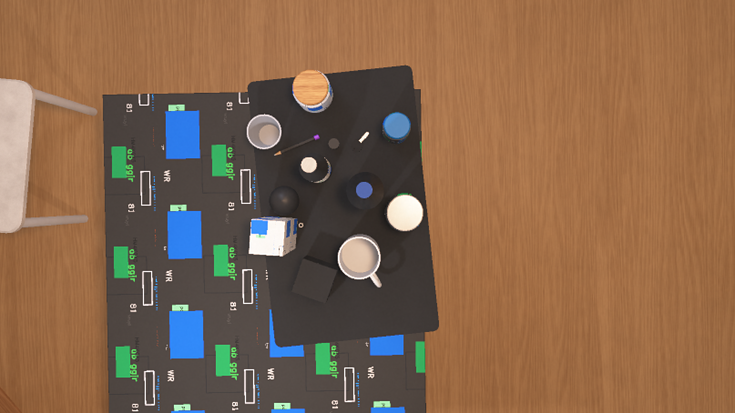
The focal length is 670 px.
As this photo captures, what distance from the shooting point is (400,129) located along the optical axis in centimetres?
140.6

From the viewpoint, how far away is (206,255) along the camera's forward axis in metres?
1.529

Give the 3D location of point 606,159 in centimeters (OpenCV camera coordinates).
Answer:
(84.3, -16.6, 234.2)

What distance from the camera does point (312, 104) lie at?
1412 millimetres

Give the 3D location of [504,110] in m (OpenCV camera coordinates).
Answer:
(0.483, -0.340, 2.345)

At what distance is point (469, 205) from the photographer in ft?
7.712

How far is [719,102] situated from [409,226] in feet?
5.009

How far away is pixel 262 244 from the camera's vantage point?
4.321 feet

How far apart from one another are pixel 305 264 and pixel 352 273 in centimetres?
10.6

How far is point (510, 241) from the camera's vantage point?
2350 mm

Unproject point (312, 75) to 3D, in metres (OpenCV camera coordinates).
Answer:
(-0.116, -0.277, 1.410)

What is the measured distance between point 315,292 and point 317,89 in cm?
43.6

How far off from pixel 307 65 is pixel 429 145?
1.688 feet

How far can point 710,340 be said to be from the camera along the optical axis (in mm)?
2344

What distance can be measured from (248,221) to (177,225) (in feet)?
0.535

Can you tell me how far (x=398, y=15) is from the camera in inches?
92.38

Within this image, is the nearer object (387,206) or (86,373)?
(387,206)

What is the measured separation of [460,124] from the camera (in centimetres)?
234.8

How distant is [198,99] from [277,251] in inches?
17.54
